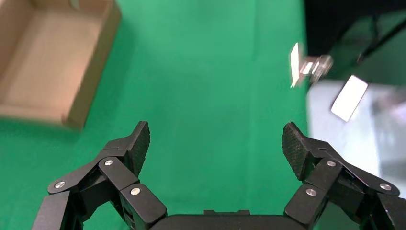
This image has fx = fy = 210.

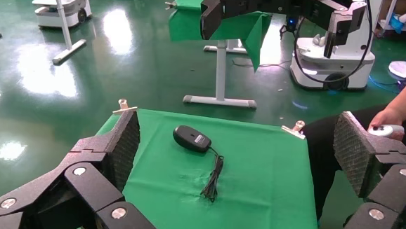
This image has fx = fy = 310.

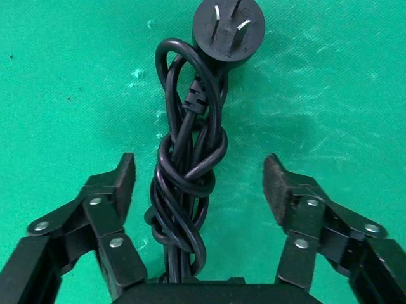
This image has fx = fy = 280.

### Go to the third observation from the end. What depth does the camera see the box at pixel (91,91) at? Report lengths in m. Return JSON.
{"estimate_m": 0.343}

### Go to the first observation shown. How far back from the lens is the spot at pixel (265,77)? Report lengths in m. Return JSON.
{"estimate_m": 0.371}

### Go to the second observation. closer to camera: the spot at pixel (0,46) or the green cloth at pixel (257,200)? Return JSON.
{"estimate": "green cloth at pixel (257,200)"}

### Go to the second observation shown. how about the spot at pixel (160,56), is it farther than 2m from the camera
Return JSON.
{"estimate": true}

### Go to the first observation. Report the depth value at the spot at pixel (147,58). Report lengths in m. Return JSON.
{"estimate_m": 0.376}

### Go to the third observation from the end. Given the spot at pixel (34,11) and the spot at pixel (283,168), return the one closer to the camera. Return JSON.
{"estimate": "spot at pixel (283,168)"}

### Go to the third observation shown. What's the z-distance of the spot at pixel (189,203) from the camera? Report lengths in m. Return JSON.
{"estimate_m": 0.156}

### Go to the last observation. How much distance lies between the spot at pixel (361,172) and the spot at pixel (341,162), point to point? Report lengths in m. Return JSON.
{"estimate_m": 0.015}

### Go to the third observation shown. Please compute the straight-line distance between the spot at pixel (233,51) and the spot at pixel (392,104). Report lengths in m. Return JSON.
{"estimate_m": 0.112}

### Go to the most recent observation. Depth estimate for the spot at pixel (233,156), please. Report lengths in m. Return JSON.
{"estimate_m": 0.189}

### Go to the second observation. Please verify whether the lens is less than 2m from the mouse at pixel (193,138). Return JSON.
{"estimate": true}

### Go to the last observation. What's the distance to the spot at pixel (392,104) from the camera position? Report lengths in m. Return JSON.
{"estimate_m": 0.178}

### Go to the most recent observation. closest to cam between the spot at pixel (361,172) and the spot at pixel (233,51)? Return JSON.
{"estimate": "spot at pixel (233,51)"}

